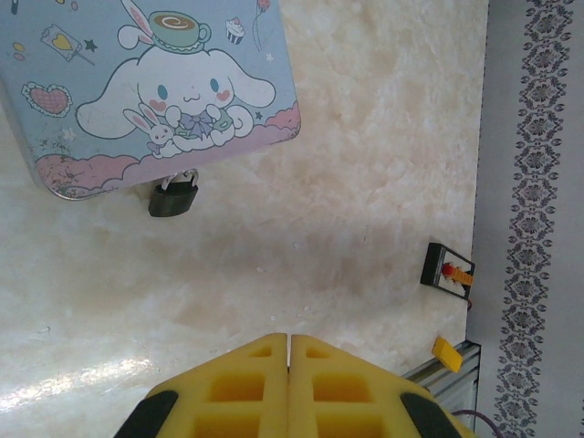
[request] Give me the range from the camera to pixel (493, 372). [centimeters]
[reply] 70.6 centimeters.
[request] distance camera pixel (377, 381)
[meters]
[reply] 0.069 meters.
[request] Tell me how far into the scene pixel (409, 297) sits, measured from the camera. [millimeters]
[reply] 533 millimeters.
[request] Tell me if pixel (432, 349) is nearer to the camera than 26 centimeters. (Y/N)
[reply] N.
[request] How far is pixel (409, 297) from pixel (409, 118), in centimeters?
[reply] 25.9 centimeters.
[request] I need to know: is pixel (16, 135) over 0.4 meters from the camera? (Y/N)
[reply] N.
